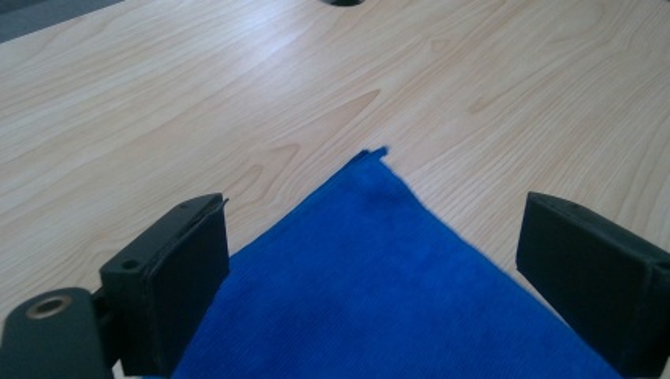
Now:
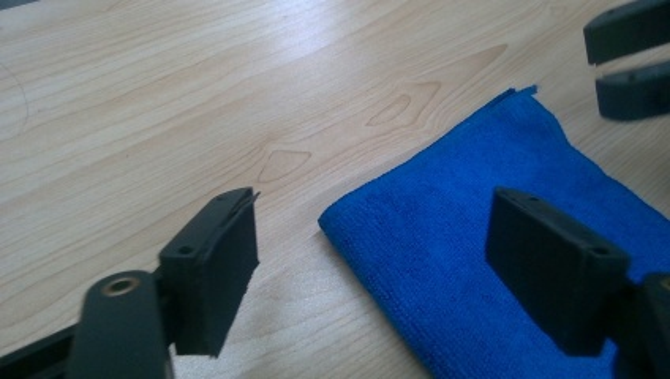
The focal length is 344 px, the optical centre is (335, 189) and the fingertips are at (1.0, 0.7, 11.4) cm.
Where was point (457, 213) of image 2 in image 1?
[285, 311]
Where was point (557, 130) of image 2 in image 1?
[407, 195]
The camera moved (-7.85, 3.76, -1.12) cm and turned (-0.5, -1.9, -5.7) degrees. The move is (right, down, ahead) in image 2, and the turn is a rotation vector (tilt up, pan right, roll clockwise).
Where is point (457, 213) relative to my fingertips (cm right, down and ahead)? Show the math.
In image 1: (285, 311)
Lens distortion: small
Without the rotation = (285, 311) rotated by (0.5, 1.9, 5.7) degrees = (285, 302)
Disparity in x = 285 - 457 = -172 px
Pixels from centre = 285 - 335 = -50 px
Depth = (focal length * move right - pixels from centre * move ahead) / disparity = (344 * (-7.85) - (-50) * (-1.12)) / (-172) = (-2700.4 - 56) / (-172) = -2756.4 / (-172) = 16.0 cm
Right of the camera = (x - centre x) * depth / focal length = (457 - 335) * 16.0 / 344 = 5.7 cm
Down from the camera = (y - centre y) * depth / focal length = (213 - 189) * 16.0 / 344 = 1.1 cm
Offset = (right, down, depth) - fingertips = (5.7, 1.1, 16.0) - (1.0, 0.7, 11.4) = (4.7, 0.4, 4.6) cm
If I closed now, would that point be between the fingertips? no
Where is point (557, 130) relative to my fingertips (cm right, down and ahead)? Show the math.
In image 1: (407, 195)
Lens distortion: small
Without the rotation = (407, 195) rotated by (0.5, 1.9, 5.7) degrees = (418, 200)
Disparity in x = 418 - 557 = -139 px
Pixels from centre = 418 - 335 = 83 px
Depth = (focal length * move right - pixels from centre * move ahead) / disparity = (344 * (-7.85) - 83 * (-1.12)) / (-139) = (-2700.4 - (-92.96)) / (-139) = -2607.44 / (-139) = 18.8 cm
Right of the camera = (x - centre x) * depth / focal length = (557 - 335) * 18.8 / 344 = 12.1 cm
Down from the camera = (y - centre y) * depth / focal length = (130 - 189) * 18.8 / 344 = -3.2 cm
Offset = (right, down, depth) - fingertips = (12.1, -3.2, 18.8) - (1.0, 0.7, 11.4) = (11.1, -3.9, 7.4) cm
If I closed now, would that point be between the fingertips? no
